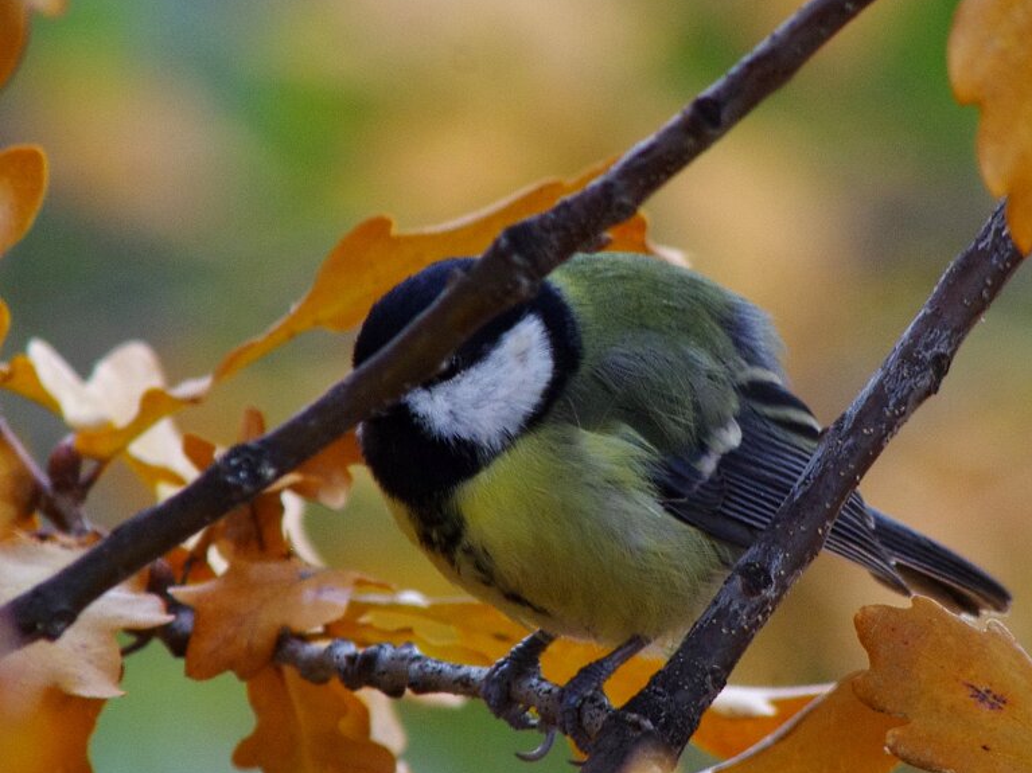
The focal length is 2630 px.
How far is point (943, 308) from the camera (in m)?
0.328
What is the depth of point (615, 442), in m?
0.429
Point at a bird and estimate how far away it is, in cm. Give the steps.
Pixel: (611, 457)
Edges: (353, 360), (1009, 597)
Size in the image = sqrt((1009 - 353)**2 + (597 - 360)**2) = 697 px
Physical size ~ 11.4 cm
Depth = focal length * physical size / size in the image = 2630 * 11.4 / 697 = 43.0 cm
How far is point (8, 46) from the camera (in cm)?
29.5
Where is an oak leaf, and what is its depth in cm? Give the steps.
Pixel: (409, 256)
Edges: (215, 373), (603, 167)
Size in the image = sqrt((603 - 215)**2 + (373 - 167)**2) = 439 px
Physical size ~ 5.9 cm
Depth = focal length * physical size / size in the image = 2630 * 5.9 / 439 = 35.3 cm
